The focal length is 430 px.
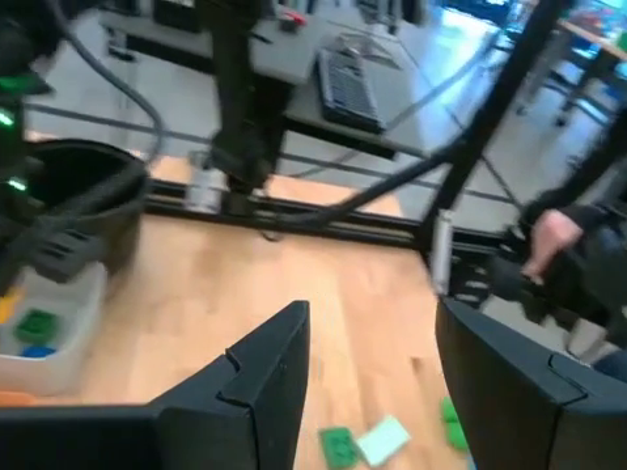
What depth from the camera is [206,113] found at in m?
2.732

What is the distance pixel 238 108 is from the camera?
22.92 inches

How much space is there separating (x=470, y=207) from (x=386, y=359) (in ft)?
8.045

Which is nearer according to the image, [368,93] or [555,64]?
[368,93]

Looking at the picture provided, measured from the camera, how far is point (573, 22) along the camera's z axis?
13.310 ft

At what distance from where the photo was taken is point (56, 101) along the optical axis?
2.397 metres

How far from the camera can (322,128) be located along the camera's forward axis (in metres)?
1.002

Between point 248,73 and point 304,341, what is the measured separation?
512 mm

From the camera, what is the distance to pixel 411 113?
116.8cm

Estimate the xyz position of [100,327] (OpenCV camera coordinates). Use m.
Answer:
(-0.261, 0.114, 0.528)

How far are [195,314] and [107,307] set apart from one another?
0.109 metres

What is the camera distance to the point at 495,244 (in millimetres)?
893

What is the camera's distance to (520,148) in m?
3.911

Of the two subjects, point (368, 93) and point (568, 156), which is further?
point (568, 156)

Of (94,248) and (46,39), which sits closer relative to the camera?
(46,39)

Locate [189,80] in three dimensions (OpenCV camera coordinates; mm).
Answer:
(-871, -1087, 3024)

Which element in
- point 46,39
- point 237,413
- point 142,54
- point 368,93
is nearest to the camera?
point 237,413

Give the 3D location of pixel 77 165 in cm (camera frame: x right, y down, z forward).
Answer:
(-32.1, -9.5, 59.0)

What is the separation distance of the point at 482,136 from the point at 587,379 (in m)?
0.679

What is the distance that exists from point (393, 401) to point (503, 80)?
0.489m

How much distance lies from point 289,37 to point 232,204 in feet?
2.046

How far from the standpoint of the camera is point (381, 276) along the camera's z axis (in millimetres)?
746

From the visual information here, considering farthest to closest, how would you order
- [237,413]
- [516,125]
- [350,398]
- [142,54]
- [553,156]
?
[516,125]
[553,156]
[142,54]
[350,398]
[237,413]
